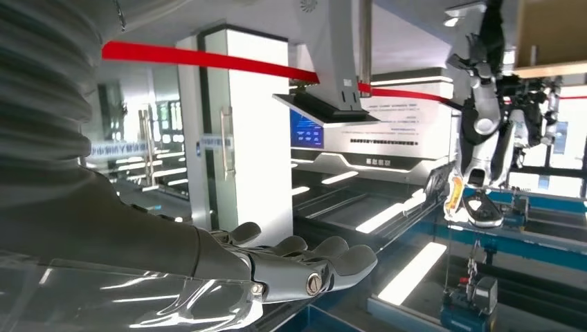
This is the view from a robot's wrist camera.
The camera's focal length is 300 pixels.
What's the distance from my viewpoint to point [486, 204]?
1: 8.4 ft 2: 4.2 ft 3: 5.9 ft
3
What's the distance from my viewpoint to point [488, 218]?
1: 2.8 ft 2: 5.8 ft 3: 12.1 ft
2
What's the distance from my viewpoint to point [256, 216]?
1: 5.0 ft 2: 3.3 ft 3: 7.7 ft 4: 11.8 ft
4
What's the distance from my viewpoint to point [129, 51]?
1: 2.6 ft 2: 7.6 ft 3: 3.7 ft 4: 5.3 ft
1
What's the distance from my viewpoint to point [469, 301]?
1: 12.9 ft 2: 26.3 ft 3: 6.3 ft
3
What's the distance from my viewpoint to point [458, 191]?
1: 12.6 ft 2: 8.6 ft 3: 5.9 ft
3
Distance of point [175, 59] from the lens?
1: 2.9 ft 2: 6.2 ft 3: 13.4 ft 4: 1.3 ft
1
